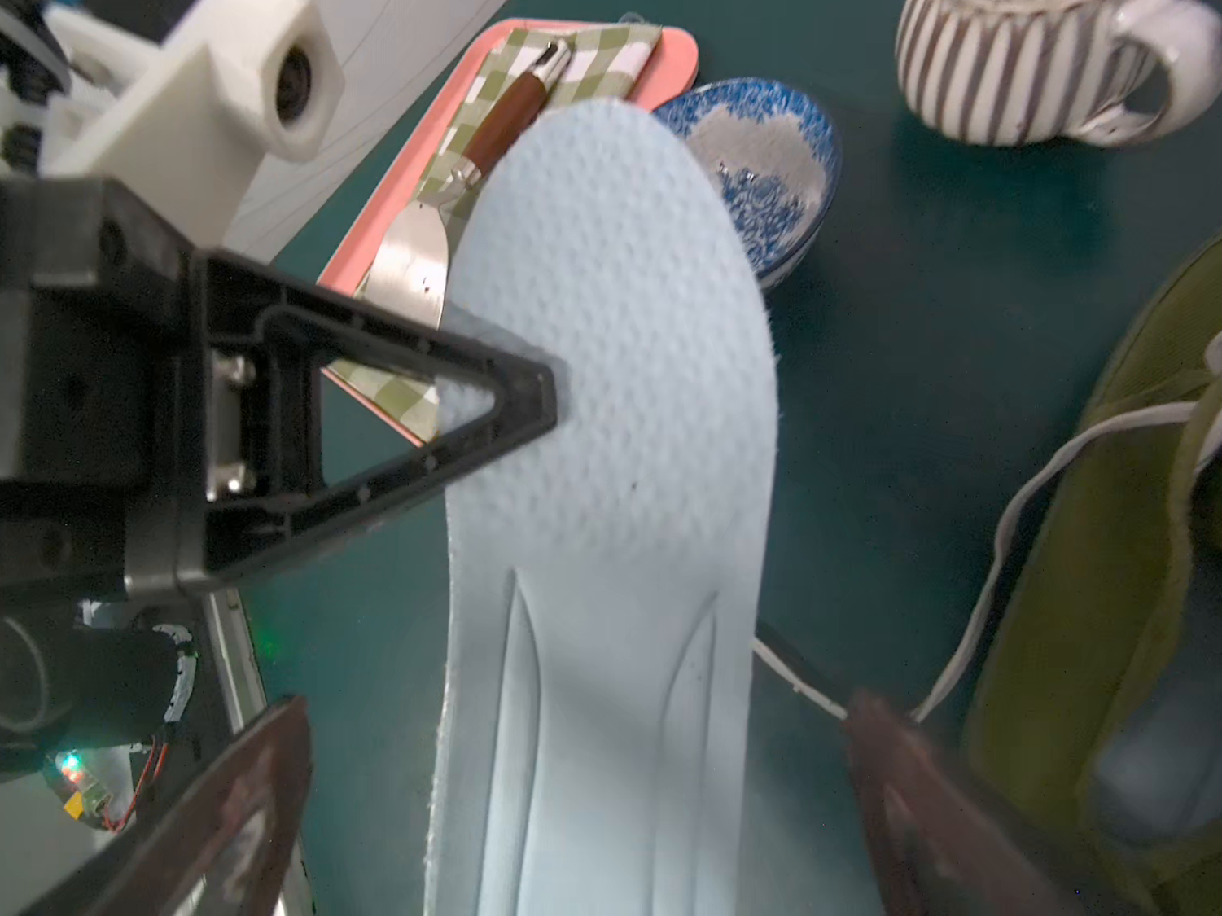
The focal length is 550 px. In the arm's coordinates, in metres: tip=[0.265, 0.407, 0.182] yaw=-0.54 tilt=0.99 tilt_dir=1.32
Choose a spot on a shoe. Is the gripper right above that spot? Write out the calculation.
Shoe: pixel (1125, 615)
Going straight down, the gripper lands at: (629, 729)
Offset right in the picture ≈ 0.127 m
Offset up in the picture ≈ 0.029 m
Picture right, in the arm's axes = (cos(yaw), sin(yaw)) = (cos(-0.54), sin(-0.54)) = (0.858, -0.514)
Picture up, in the arm's axes = (-sin(yaw), cos(yaw)) = (0.514, 0.858)
Move = offset right * picture right + offset up * picture up = 0.127 * (0.858, -0.514) + 0.029 * (0.514, 0.858) = (0.124, -0.040) m
Target = tip + move = (0.265, 0.407) + (0.124, -0.040) = (0.389, 0.367) m
Length of the move = sqrt(0.124^2 + (-0.040)^2) = 0.130 m
Lined up (within 0.02 m)? 0.130 >= 0.02, so no
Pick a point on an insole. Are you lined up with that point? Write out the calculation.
Insole: pixel (616, 446)
Going straight down, the gripper lands at: (629, 729)
Offset right in the picture ≈ 0.007 m (measured in the arm's xy plane; from this camera angle, the point appears left of the landing spot)
Offset up in the picture ≈ 0.056 m
Picture right, in the arm's axes = (cos(yaw), sin(yaw)) = (cos(-0.54), sin(-0.54)) = (0.858, -0.514)
Picture up, in the arm's axes = (-sin(yaw), cos(yaw)) = (0.514, 0.858)
Move = offset right * picture right + offset up * picture up = 0.007 * (0.858, -0.514) + 0.056 * (0.514, 0.858) = (0.035, 0.044) m
Target = tip + move = (0.265, 0.407) + (0.035, 0.044) = (0.300, 0.451) m
Length of the move = sqrt(0.035^2 + 0.044^2) = 0.056 m
Lined up (within 0.02 m)? 0.056 >= 0.02, so no
